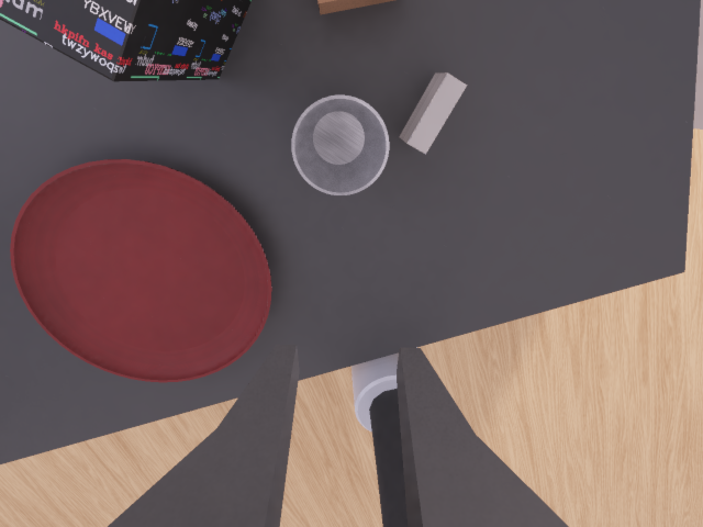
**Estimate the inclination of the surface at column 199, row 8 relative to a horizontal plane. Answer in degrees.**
90

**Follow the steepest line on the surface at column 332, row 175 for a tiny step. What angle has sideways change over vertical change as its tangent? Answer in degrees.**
18

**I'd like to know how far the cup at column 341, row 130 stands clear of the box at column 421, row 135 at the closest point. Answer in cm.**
1.6

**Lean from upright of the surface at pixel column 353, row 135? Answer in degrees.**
90

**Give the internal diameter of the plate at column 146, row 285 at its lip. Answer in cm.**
22.1

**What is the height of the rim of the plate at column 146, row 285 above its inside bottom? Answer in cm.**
1.6

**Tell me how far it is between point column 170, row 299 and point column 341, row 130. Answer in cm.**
23.0

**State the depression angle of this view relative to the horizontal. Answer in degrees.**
65

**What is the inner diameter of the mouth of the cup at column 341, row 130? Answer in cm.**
6.7

